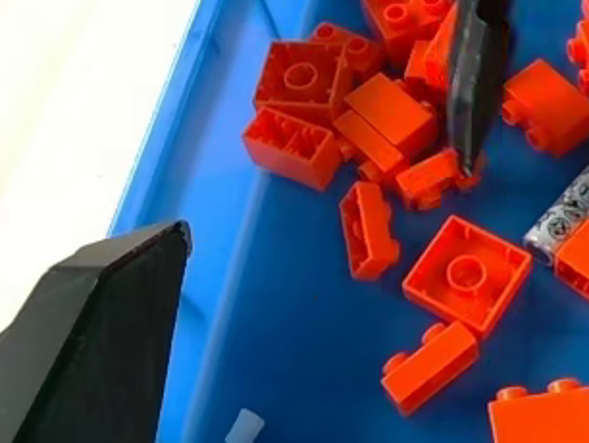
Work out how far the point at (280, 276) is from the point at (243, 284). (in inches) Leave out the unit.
0.5
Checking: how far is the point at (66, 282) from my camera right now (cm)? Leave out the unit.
7.8
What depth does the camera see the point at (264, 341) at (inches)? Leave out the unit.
9.4
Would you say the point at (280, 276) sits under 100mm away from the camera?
no
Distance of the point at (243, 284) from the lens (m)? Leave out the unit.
0.252
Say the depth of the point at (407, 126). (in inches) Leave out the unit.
9.8
